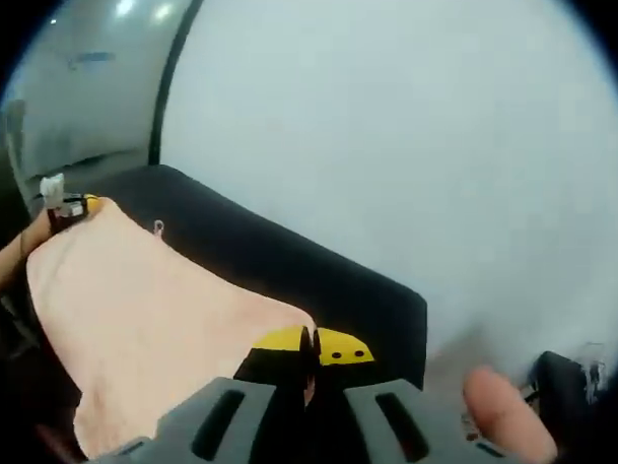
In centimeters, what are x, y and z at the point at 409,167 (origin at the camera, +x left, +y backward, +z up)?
(-20.9, -39.9, 13.6)

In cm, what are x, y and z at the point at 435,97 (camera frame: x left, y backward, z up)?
(-25.4, -31.4, 27.1)

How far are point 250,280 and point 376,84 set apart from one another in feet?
1.590

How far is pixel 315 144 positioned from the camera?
0.488 meters

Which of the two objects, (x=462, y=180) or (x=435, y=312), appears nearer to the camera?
(x=462, y=180)

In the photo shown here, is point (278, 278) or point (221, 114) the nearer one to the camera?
point (278, 278)

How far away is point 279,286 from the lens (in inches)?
15.81

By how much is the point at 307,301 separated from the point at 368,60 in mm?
528

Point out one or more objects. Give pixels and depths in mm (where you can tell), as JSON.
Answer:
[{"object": "towel", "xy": [143, 311]}, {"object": "black table", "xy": [326, 280], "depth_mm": 455}]

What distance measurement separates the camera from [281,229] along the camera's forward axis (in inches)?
23.63

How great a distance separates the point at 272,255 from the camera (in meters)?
0.484

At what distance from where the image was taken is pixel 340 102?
420mm

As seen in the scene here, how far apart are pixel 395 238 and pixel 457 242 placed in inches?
5.85

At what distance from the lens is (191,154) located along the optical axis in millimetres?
713

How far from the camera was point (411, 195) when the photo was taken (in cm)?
41.7

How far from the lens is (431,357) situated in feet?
1.740

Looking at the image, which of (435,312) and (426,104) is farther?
(435,312)

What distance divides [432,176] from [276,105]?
0.426m
